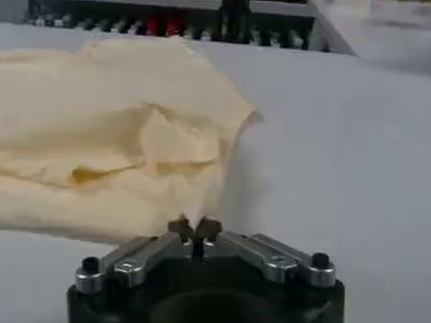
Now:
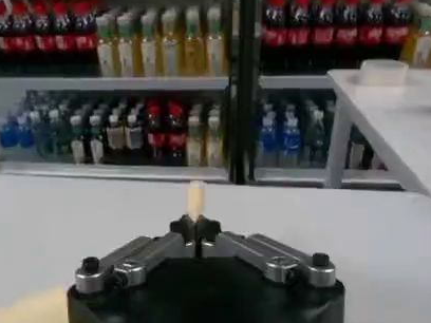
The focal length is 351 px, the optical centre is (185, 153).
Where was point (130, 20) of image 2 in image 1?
out of view
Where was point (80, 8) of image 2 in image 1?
out of view
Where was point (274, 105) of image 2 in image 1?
[260, 32]
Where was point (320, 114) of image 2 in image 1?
[299, 42]
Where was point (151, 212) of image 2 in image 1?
[159, 50]
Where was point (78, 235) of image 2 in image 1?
[107, 56]
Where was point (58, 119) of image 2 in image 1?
hidden
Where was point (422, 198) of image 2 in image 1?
[352, 59]
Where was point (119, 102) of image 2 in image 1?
[120, 19]
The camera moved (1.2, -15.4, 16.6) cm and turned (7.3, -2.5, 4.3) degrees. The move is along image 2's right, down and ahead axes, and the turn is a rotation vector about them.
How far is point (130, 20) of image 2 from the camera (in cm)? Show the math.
Same point in image 1: out of view, so can't triangulate
Depth by eye ~ 112.2 cm
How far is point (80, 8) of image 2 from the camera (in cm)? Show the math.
Same point in image 1: out of view, so can't triangulate
Depth by eye ~ 113.3 cm
